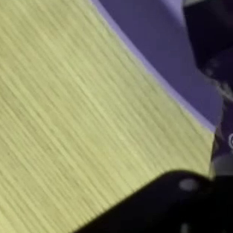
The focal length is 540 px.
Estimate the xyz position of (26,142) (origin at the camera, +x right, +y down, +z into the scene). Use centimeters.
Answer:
(-4.9, 1.4, 31.0)

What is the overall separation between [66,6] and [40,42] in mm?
25

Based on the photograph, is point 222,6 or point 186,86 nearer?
point 222,6

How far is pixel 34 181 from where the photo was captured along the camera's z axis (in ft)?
1.051

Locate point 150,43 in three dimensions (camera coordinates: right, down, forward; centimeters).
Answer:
(1.5, -3.2, 24.0)

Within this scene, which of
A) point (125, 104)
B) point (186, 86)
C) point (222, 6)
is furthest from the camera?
point (125, 104)

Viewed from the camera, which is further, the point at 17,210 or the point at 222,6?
the point at 17,210

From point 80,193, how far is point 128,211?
0.673ft

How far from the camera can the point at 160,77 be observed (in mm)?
236

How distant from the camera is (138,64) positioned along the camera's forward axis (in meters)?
0.271

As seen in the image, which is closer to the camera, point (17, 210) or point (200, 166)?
point (200, 166)

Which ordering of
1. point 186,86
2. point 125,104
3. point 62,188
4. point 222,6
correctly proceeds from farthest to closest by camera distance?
point 62,188, point 125,104, point 186,86, point 222,6

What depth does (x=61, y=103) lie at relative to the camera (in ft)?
0.962

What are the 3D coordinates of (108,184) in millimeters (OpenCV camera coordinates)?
(-4, 38, 307)

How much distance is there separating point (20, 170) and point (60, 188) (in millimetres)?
25

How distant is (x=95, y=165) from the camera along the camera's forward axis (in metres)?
0.304

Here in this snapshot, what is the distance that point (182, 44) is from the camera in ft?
0.831

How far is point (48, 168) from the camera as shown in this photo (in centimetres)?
31.4

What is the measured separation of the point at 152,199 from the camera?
0.116m

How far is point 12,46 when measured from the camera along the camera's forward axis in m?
0.286

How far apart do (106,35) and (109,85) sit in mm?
26

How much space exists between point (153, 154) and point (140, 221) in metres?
0.183

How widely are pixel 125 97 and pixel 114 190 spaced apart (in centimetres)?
5.7
